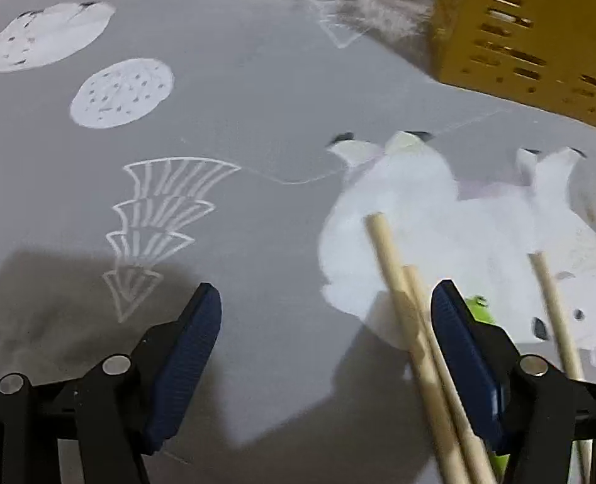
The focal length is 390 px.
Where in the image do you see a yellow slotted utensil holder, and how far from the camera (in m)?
[557,11], 0.144 m

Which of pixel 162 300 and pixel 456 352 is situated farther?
pixel 162 300

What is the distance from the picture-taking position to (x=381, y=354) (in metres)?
0.131

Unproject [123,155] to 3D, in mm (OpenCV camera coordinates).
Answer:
(-83, -39, 167)

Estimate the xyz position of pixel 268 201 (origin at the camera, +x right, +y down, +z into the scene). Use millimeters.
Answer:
(-12, -17, 159)

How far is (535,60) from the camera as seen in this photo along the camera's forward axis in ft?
0.573

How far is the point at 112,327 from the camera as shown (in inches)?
5.11

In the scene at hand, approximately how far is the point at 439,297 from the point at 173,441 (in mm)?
97

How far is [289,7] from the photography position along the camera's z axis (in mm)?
235

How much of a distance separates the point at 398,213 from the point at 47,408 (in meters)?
0.144

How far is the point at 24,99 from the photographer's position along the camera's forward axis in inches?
7.26

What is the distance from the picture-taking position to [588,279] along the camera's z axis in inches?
5.66

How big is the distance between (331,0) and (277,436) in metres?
0.271

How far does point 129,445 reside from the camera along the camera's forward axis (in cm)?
5.7

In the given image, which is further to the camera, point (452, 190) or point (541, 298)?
point (452, 190)

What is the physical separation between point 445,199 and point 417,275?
0.042 meters

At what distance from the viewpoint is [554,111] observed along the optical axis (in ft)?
0.655

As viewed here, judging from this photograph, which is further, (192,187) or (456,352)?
(192,187)

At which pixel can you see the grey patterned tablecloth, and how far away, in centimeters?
[198, 42], 21.2 centimeters
